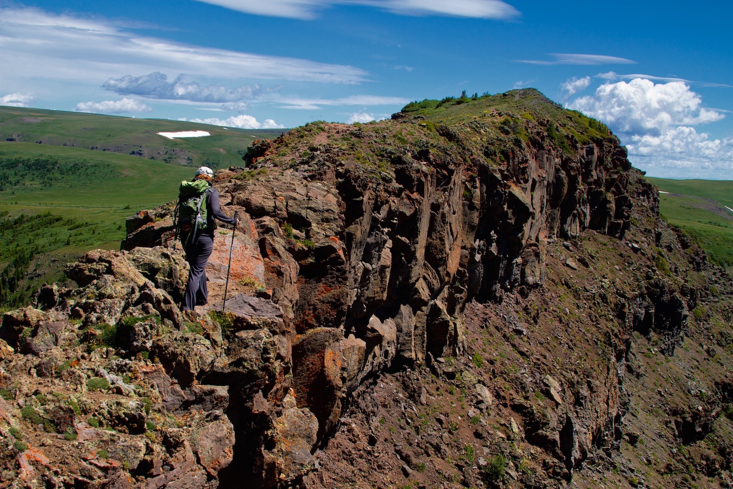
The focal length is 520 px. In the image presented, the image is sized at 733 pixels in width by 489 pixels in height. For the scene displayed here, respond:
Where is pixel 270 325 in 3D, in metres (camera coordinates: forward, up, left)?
(12.67, -1.97, 2.34)

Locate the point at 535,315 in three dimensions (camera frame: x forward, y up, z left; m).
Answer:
(43.66, -5.94, -14.13)

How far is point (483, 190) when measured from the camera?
35844 millimetres

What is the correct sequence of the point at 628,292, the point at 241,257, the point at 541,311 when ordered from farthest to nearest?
1. the point at 628,292
2. the point at 541,311
3. the point at 241,257

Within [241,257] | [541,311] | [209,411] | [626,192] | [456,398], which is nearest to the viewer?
[209,411]

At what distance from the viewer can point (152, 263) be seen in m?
12.1

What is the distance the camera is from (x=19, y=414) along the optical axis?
7.34 meters

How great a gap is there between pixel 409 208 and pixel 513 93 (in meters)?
47.0

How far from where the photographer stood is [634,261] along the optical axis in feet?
201

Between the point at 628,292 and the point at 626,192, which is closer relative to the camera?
the point at 628,292

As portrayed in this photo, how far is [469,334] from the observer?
36562 millimetres

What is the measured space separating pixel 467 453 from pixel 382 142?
16.6 meters

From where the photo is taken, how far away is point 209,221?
13.1m

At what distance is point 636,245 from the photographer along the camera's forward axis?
64812 mm

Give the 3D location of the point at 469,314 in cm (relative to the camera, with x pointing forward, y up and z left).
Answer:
(3900, -524, -772)

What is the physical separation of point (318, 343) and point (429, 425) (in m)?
12.8

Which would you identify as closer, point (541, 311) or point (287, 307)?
point (287, 307)

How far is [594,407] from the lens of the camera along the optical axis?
3834 centimetres

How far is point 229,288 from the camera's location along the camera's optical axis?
529 inches

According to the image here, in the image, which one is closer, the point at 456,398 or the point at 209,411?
the point at 209,411

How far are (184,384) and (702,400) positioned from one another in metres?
57.2

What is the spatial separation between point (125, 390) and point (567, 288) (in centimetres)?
4678

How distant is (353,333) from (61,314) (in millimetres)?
13531
